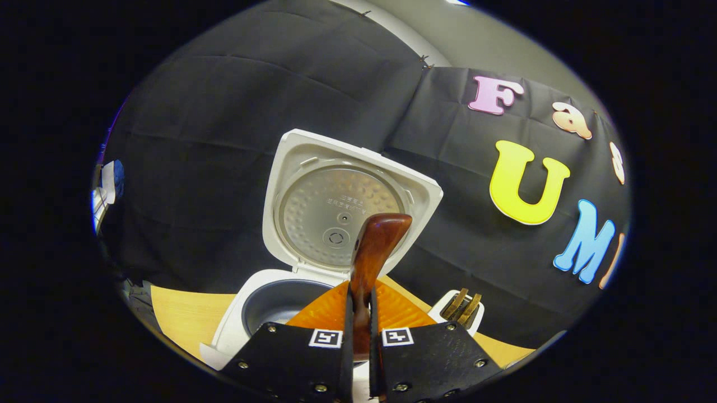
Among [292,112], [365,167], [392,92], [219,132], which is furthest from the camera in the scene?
[392,92]

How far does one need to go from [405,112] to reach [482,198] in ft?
2.308

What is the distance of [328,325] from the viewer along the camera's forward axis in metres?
0.074

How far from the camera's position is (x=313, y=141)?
19.1 cm

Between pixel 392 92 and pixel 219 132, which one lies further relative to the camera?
pixel 392 92

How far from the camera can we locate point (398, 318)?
8.1 cm

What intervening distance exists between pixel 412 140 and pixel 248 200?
2.769ft

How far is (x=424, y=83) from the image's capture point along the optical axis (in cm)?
81.8

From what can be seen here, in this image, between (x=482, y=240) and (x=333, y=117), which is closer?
(x=482, y=240)

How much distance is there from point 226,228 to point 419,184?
2.845 feet

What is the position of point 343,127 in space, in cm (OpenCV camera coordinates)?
(-7.8, -41.8, 78.3)

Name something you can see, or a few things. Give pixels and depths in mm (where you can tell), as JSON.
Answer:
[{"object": "dark inner pot", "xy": [277, 299]}, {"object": "wooden spoon", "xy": [372, 257], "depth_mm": 99}, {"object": "toaster", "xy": [456, 308], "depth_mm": 260}]

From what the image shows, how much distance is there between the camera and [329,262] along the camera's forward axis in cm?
27.4

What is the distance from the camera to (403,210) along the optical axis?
0.252 meters

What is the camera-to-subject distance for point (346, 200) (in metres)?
0.238

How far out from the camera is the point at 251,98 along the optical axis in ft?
1.665

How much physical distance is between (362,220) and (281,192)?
119 mm

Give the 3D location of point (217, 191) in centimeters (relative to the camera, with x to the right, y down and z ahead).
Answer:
(-62.2, -6.5, 60.0)
